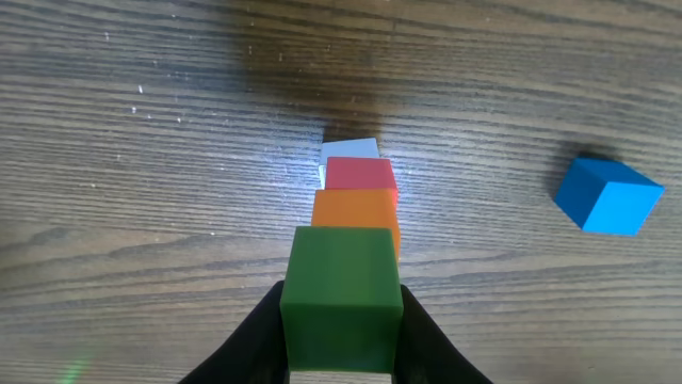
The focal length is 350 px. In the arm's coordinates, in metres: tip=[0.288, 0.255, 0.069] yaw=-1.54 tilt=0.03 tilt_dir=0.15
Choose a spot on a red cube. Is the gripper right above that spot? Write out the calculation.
Red cube: pixel (359, 172)
Where the gripper would land: (340, 302)
Offset right in the picture ≈ 0.006 m
Offset up in the picture ≈ 0.021 m
Picture right, in the arm's axes = (cos(yaw), sin(yaw)) = (cos(-1.54), sin(-1.54)) = (0.031, -1.000)
Picture up, in the arm's axes = (-sin(yaw), cos(yaw)) = (1.000, 0.031)
Move = offset right · picture right + offset up · picture up = 0.006 · (0.031, -1.000) + 0.021 · (1.000, 0.031) = (0.021, -0.005) m
New position = tip + move = (0.288, 0.255) + (0.021, -0.005) = (0.309, 0.250) m
Length of the move = √(0.021² + (-0.005)²) = 0.022 m
Lined up (within 0.02 m)? 0.022 ≥ 0.02, so no
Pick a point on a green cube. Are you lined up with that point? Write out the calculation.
Green cube: pixel (341, 288)
Where the gripper would land: (340, 302)
Offset right in the picture ≈ 0.001 m
Offset up in the picture ≈ 0.017 m
Picture right, in the arm's axes = (cos(yaw), sin(yaw)) = (cos(-1.54), sin(-1.54)) = (0.031, -1.000)
Picture up, in the arm's axes = (-sin(yaw), cos(yaw)) = (1.000, 0.031)
Move = offset right · picture right + offset up · picture up = 0.001 · (0.031, -1.000) + 0.017 · (1.000, 0.031) = (0.017, 0.000) m
New position = tip + move = (0.288, 0.255) + (0.017, 0.000) = (0.305, 0.255) m
Length of the move = √(0.017² + 0.000²) = 0.017 m
Lined up (within 0.02 m)? 0.017 < 0.02, so yes
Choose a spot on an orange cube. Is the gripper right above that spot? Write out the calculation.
Orange cube: pixel (357, 208)
Where the gripper would land: (340, 302)
Offset right in the picture ≈ 0.005 m
Offset up in the picture ≈ 0.018 m
Picture right, in the arm's axes = (cos(yaw), sin(yaw)) = (cos(-1.54), sin(-1.54)) = (0.031, -1.000)
Picture up, in the arm's axes = (-sin(yaw), cos(yaw)) = (1.000, 0.031)
Move = offset right · picture right + offset up · picture up = 0.005 · (0.031, -1.000) + 0.018 · (1.000, 0.031) = (0.018, -0.004) m
New position = tip + move = (0.288, 0.255) + (0.018, -0.004) = (0.306, 0.251) m
Length of the move = √(0.018² + (-0.004)²) = 0.018 m
Lined up (within 0.02 m)? 0.018 < 0.02, so yes
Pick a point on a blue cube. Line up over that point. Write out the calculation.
Blue cube: pixel (607, 194)
Where the gripper would land: (340, 302)
Offset right in the picture ≈ 0.115 m
Offset up in the picture ≈ 0.006 m
Picture right, in the arm's axes = (cos(yaw), sin(yaw)) = (cos(-1.54), sin(-1.54)) = (0.031, -1.000)
Picture up, in the arm's axes = (-sin(yaw), cos(yaw)) = (1.000, 0.031)
Move = offset right · picture right + offset up · picture up = 0.115 · (0.031, -1.000) + 0.006 · (1.000, 0.031) = (0.010, -0.115) m
New position = tip + move = (0.288, 0.255) + (0.010, -0.115) = (0.298, 0.140) m
Length of the move = √(0.010² + (-0.115)²) = 0.115 m
Lined up already (within 0.02 m)? 0.115 ≥ 0.02, so no
